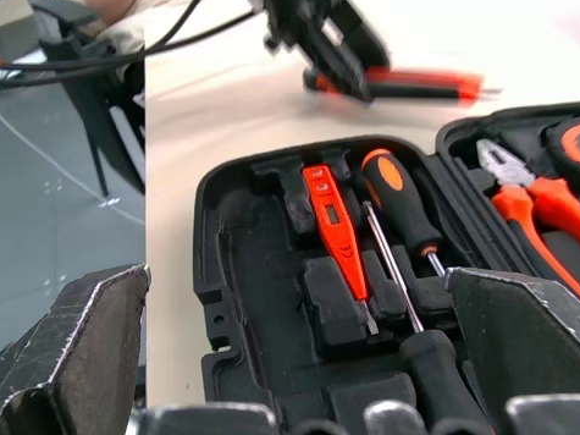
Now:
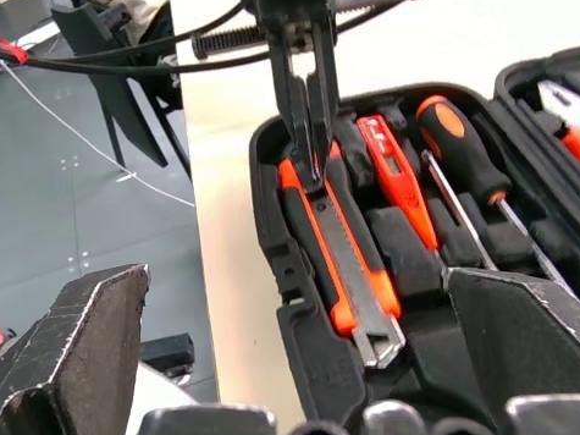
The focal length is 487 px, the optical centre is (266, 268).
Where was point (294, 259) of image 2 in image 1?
[226, 306]
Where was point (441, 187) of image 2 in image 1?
[378, 238]
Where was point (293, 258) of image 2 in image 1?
[225, 305]
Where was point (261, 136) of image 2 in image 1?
[210, 181]
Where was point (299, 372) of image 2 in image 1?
hidden
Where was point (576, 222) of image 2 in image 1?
hidden
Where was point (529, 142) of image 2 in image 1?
[461, 198]
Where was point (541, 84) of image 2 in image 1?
[479, 142]
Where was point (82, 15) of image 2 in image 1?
[67, 46]
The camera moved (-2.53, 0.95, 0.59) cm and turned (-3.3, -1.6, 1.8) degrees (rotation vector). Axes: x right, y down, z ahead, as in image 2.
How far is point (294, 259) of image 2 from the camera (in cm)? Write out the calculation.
Same point in image 1: (226, 306)
Lens distortion: small
With the camera's turn undone = (226, 306) rotated by (3.3, 1.6, -1.8) degrees = (241, 279)
Parallax in x = 241 − 294 = -53 px
Pixels from centre = 241 − 266 = -25 px
Depth = (focal length × move right − pixels from centre × move ahead) ÷ parallax = (487 × (-2.53) − (-25) × 0.59) ÷ (-53) = (-1232.11 − (-14.75)) ÷ (-53) = -1217.36 ÷ (-53) = 23.0 cm
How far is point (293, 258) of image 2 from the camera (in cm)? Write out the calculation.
Same point in image 1: (225, 305)
Lens distortion: small
With the camera's turn undone = (225, 305) rotated by (3.3, 1.6, -1.8) degrees = (240, 278)
Parallax in x = 240 − 293 = -53 px
Pixels from centre = 240 − 266 = -26 px
Depth = (focal length × move right − pixels from centre × move ahead) ÷ parallax = (487 × (-2.53) − (-26) × 0.59) ÷ (-53) = (-1232.11 − (-15.34)) ÷ (-53) = -1216.77 ÷ (-53) = 23.0 cm
